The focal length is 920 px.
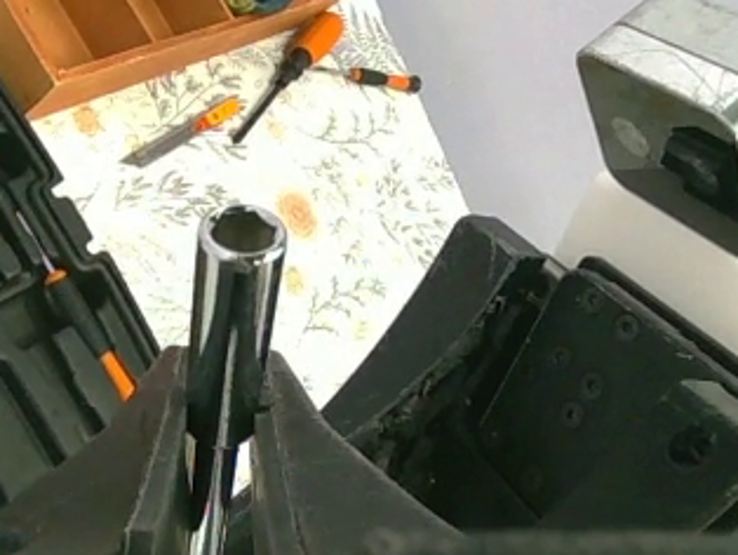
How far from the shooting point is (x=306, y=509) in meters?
0.085

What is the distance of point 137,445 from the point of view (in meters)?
0.100

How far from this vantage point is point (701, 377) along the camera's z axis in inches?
7.16

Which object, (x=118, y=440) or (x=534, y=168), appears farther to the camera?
(x=534, y=168)

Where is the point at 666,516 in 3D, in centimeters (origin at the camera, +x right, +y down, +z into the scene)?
(5.1, 4.2, 16.8)

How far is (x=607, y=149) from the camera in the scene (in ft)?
0.672

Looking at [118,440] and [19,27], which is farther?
[19,27]

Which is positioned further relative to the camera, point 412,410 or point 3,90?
point 3,90

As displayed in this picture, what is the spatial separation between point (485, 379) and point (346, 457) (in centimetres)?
11.5

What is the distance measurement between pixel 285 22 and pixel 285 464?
0.612 m

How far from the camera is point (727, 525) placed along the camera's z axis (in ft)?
0.546

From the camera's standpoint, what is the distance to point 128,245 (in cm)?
50.1

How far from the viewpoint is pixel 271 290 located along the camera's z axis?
0.348 ft

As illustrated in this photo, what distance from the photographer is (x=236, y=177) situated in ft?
1.965

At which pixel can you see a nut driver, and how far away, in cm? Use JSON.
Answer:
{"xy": [233, 295], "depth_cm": 10.3}

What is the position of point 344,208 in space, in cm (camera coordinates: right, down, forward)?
(-2.0, -5.2, 68.5)

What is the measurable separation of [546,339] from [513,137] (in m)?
0.680

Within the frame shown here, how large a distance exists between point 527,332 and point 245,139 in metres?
0.440
